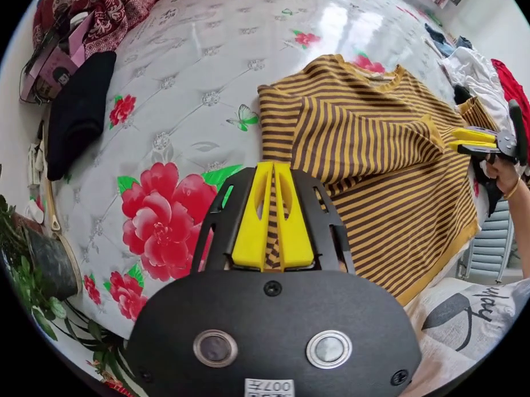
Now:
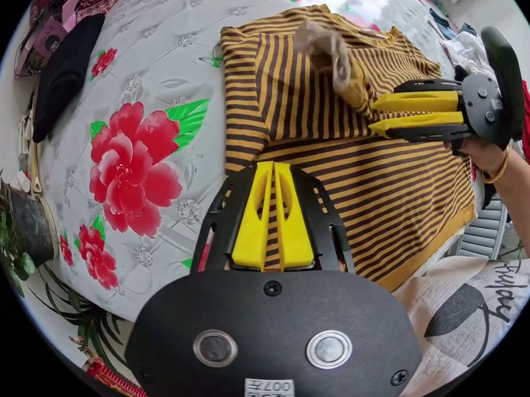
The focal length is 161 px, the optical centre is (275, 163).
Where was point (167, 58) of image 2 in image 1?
[193, 117]
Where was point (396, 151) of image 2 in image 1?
[403, 194]
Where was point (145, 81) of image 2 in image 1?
[175, 141]
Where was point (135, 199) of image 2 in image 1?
[178, 255]
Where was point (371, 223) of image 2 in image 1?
[382, 257]
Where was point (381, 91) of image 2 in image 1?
[390, 142]
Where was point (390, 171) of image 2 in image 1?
[398, 213]
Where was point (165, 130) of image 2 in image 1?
[203, 193]
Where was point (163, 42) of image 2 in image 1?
[185, 97]
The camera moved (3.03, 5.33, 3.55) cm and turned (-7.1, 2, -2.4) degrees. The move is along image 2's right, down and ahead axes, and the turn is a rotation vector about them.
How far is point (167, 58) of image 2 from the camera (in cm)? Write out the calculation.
In image 1: (193, 117)
Lens distortion: too large to triangulate
Depth by eye ≈ 18.1 cm
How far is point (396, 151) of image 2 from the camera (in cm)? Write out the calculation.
In image 1: (403, 194)
Lens distortion: too large to triangulate
Depth by eye ≈ 20.6 cm
